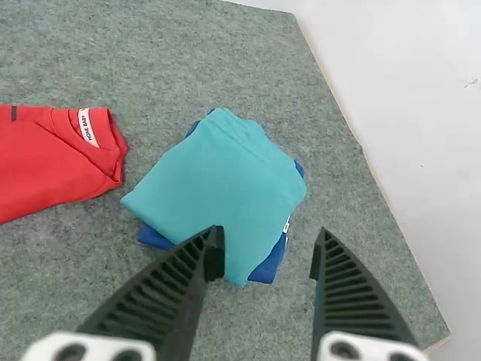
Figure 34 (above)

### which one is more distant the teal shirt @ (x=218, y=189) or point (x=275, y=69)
Point (x=275, y=69)

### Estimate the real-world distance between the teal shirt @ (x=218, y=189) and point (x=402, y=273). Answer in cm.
30.5 cm

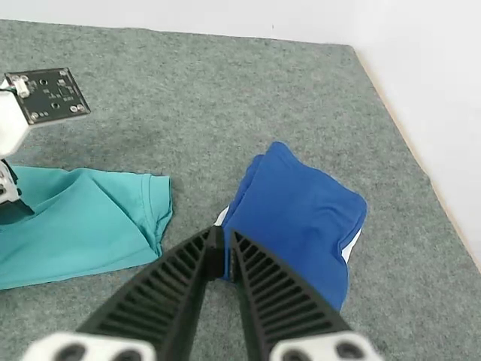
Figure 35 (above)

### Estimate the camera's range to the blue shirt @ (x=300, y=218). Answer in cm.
38.7 cm

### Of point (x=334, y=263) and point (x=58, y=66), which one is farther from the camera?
Point (x=58, y=66)

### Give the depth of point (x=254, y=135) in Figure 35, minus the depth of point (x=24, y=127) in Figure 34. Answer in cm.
15.1 cm

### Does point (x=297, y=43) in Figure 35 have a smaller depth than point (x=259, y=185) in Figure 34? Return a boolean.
False

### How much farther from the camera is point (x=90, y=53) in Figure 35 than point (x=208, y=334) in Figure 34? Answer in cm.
13.2 cm

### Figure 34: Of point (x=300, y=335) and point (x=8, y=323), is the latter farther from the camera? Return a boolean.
False

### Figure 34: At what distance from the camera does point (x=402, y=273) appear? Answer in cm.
47.5 cm

